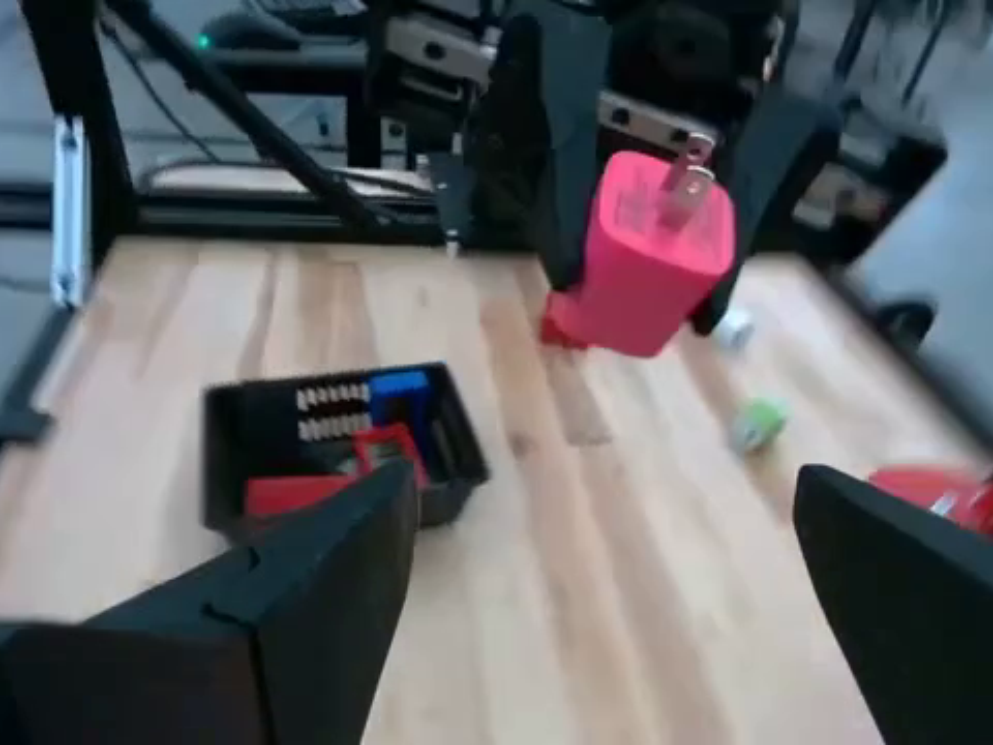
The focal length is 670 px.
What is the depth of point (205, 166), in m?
0.73
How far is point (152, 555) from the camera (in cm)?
37.8
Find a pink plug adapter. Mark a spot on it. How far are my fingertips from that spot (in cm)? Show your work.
Where the fingertips would meet: at (610, 491), depth ≈ 10.9 cm
Pink plug adapter: at (658, 247), depth ≈ 14.9 cm
Forward = object depth − fingertip depth = 14.9 − 10.9 = 4.0 cm
Right of the fingertips ≈ 1.5 cm
Down from the fingertips ≈ -4.7 cm
Total distance = √(forward² + right² + down²) = √(4.0² + 1.5² + (-4.7)²) = 6.4 cm
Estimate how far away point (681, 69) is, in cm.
20.7
